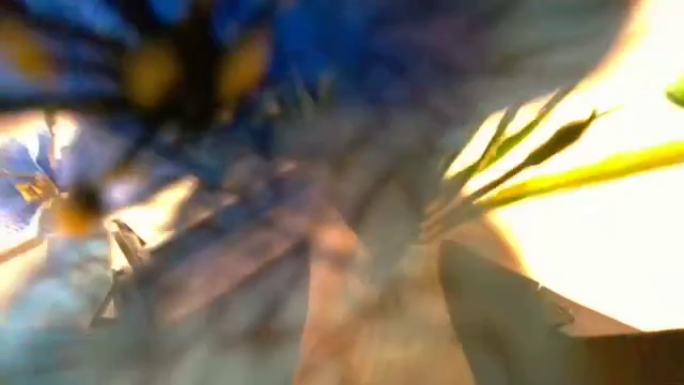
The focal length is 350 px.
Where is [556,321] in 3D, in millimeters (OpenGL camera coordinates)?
(37, -22, -60)

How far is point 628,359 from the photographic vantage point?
44 mm

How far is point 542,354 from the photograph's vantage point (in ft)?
0.204

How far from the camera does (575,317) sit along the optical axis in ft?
0.199

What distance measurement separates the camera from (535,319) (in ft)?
0.200

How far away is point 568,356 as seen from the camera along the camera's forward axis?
0.055 metres

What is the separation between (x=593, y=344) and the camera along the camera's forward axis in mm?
51

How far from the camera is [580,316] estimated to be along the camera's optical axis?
0.061 m

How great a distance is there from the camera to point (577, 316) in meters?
0.061

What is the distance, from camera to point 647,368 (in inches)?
1.64
